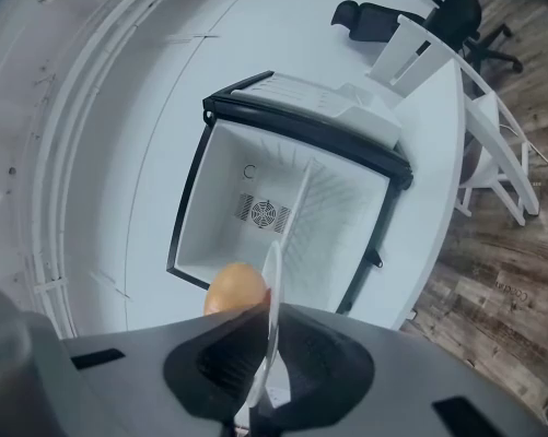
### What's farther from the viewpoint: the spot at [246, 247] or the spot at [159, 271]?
Seen from the camera, of the spot at [246, 247] and the spot at [159, 271] the further one is the spot at [159, 271].

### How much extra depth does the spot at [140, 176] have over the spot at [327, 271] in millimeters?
The distance from the camera to the spot at [140, 176] exceeds that to the spot at [327, 271] by 575mm.

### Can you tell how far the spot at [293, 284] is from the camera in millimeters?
The spot at [293, 284] appears at a camera distance of 496mm.

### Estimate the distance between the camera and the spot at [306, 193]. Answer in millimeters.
From where the picture was taken, the spot at [306, 193] is about 539mm away.

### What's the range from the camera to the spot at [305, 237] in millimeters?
The range from the camera to the spot at [305, 237] is 550mm.

